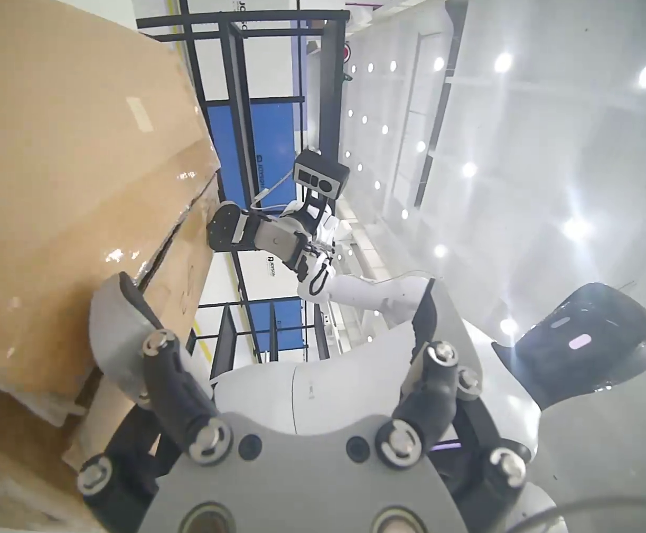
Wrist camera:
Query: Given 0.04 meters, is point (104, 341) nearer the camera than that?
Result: no
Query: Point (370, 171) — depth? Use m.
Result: 5.90
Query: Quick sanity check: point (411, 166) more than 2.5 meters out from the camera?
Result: yes
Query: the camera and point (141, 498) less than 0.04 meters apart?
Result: no
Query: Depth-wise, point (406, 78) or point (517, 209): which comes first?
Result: point (517, 209)
